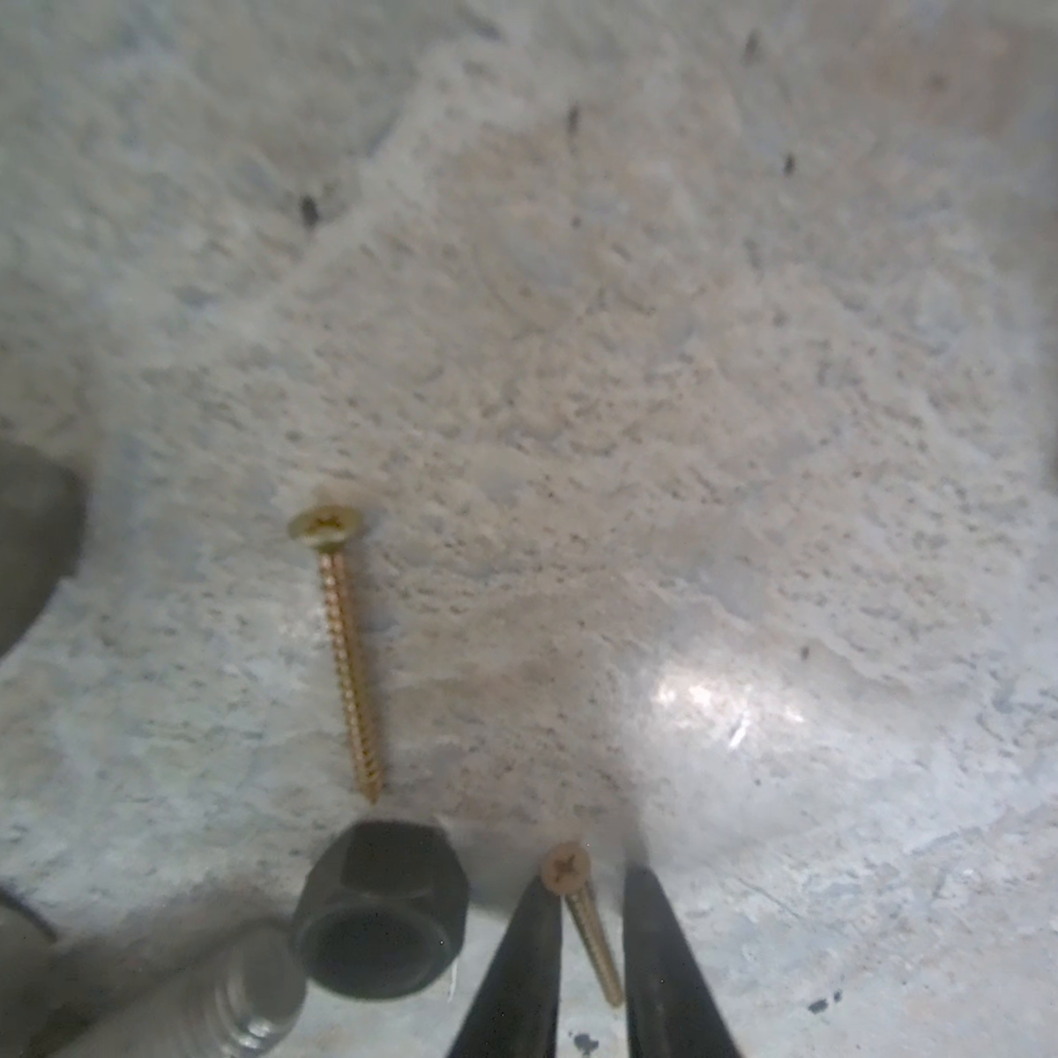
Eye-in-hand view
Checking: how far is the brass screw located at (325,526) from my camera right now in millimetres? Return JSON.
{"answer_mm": 63}
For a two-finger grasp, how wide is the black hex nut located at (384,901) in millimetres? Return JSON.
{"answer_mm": 22}
